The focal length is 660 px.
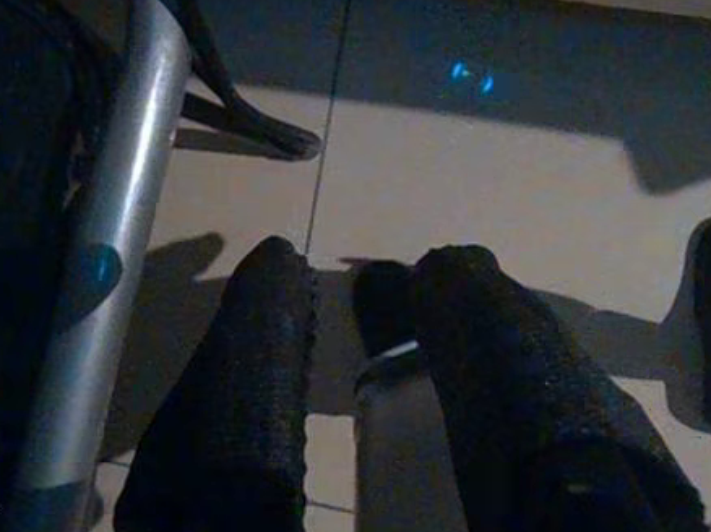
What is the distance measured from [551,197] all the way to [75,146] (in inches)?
18.56

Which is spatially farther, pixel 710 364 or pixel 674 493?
pixel 710 364

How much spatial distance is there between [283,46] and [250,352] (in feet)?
1.92

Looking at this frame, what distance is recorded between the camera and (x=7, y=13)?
0.23 m

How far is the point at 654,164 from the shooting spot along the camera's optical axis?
1.976ft

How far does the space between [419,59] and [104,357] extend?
481 mm

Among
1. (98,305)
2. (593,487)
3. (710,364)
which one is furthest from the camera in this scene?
(710,364)

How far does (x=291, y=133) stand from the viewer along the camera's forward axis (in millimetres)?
543

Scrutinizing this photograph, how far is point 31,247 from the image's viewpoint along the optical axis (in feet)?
0.72

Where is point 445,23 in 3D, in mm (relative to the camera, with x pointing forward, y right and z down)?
(603, 84, -227)

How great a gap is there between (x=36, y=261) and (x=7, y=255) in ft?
0.04

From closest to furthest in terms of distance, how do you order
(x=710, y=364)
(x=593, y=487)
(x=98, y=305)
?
(x=593, y=487) → (x=98, y=305) → (x=710, y=364)

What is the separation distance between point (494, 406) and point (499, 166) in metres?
0.56

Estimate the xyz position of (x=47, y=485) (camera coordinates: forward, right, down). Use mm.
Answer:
(195, -93, 67)

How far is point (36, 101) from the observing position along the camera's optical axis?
0.22m

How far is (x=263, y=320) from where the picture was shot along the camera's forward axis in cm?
7.7

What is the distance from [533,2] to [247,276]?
59.4 centimetres

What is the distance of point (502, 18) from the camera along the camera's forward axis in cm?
60.1

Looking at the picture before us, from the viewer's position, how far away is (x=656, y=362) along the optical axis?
613 mm

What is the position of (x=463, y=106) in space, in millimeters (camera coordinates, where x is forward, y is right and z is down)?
(606, 100, -149)

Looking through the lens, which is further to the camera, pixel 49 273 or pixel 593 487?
pixel 49 273

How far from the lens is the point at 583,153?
1.977 feet

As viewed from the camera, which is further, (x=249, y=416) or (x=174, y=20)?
(x=174, y=20)
